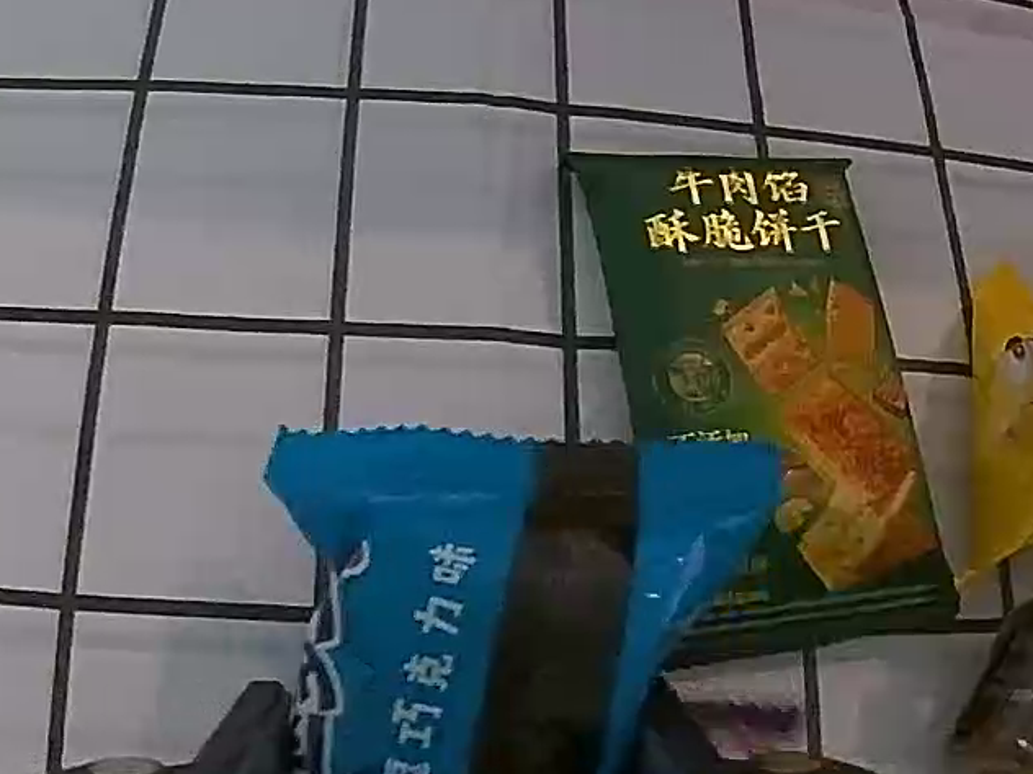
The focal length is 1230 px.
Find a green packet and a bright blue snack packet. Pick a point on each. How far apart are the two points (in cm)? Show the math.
Green packet: pixel (734, 270), depth ≈ 19.3 cm
Bright blue snack packet: pixel (509, 595), depth ≈ 13.3 cm
Difference across the image ≈ 5.8 cm
Depth difference = 19.3 - 13.3 = 6.0 cm
Distance = sqrt(difference across the image^2 + depth difference^2) = sqrt(5.8^2 + 6.0^2) = 8.3 cm
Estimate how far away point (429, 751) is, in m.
0.132
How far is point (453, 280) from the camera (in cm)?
20.1
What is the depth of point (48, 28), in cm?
21.2
